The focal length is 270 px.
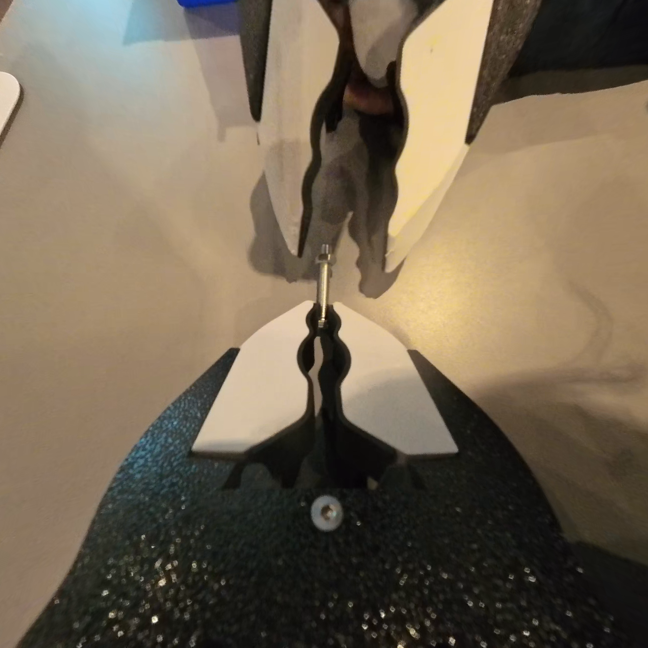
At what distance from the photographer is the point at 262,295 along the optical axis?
15.6 cm

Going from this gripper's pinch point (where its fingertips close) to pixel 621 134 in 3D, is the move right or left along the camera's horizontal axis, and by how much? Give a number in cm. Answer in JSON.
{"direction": "right", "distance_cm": 17.3}

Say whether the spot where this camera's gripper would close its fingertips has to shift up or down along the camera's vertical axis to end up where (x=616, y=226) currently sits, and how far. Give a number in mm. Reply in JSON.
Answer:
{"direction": "up", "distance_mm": 43}

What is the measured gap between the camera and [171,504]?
2.14 inches

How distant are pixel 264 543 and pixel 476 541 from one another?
0.036 meters

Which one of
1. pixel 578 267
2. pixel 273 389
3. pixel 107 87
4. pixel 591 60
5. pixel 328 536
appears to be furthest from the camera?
pixel 107 87

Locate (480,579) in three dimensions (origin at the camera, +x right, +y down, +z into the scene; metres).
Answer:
(0.024, 0.040, 0.042)

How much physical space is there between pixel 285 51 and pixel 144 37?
0.220m

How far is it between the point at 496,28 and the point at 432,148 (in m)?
0.036

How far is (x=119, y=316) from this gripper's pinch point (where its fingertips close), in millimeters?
122

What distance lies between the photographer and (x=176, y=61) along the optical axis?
0.210 metres

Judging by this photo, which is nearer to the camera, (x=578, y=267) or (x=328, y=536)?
(x=328, y=536)

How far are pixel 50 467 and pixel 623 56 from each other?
0.400m

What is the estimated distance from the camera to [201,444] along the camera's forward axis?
6.5 cm

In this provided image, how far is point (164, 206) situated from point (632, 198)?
0.274 meters

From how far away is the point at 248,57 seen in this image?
10.3 cm

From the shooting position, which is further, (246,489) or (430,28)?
(430,28)

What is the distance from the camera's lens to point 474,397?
132 mm

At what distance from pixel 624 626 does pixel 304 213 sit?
8.22 inches

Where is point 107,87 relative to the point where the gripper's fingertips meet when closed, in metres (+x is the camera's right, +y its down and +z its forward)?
(-0.167, -0.173, 0.066)

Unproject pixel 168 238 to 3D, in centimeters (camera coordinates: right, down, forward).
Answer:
(-9.7, -5.4, 17.1)

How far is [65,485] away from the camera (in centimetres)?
13.9

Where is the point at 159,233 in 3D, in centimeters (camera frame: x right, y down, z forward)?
(-10.4, -5.8, 17.2)

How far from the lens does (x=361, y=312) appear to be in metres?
0.148

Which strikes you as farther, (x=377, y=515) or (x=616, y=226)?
(x=616, y=226)

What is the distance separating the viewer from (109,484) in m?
0.137

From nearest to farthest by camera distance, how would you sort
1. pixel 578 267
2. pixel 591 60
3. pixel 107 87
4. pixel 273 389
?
pixel 273 389
pixel 578 267
pixel 591 60
pixel 107 87
